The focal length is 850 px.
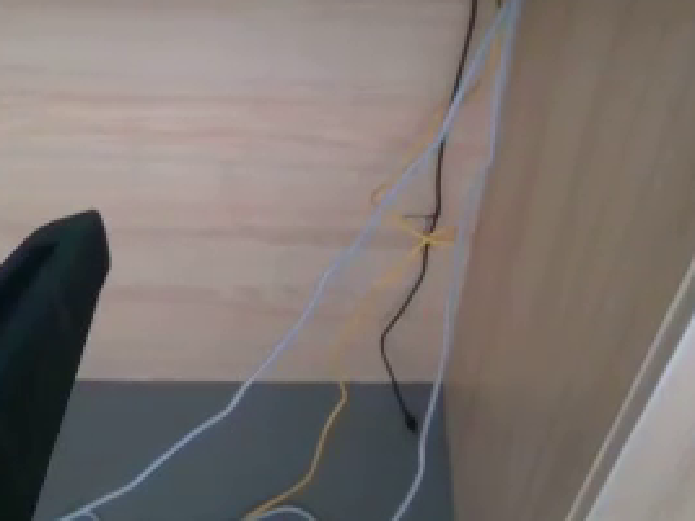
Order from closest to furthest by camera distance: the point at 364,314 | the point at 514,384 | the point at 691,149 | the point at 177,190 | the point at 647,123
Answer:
the point at 691,149
the point at 647,123
the point at 514,384
the point at 177,190
the point at 364,314

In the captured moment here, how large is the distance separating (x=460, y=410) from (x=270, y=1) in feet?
1.934

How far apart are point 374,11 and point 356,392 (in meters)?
0.629

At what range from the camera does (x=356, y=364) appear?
128.6 centimetres

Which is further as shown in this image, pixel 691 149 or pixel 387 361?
pixel 387 361

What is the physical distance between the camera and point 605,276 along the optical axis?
60.2cm

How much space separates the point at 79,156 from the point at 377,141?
0.348 metres

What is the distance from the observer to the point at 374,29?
2.864ft

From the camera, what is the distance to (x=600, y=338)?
60.7 cm

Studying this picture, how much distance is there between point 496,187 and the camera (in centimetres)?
93.8

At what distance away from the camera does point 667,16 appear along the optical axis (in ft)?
1.641

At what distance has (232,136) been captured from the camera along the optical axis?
979 millimetres

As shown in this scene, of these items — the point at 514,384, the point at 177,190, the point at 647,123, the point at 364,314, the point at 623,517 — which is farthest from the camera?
the point at 364,314

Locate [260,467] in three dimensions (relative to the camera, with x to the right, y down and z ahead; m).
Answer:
(-0.124, 0.296, 1.223)

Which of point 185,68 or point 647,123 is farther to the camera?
point 185,68

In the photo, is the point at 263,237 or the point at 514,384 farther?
the point at 263,237

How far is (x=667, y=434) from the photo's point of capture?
56.3 centimetres

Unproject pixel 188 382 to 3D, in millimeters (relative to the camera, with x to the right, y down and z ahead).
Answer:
(-245, 187, 1320)

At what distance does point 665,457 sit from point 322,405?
0.751 metres

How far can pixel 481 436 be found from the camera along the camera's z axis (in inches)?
39.78

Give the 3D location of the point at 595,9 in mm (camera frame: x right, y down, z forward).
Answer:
(181, -184, 619)

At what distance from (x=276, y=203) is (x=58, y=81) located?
282 mm

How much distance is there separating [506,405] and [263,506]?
1.500 feet
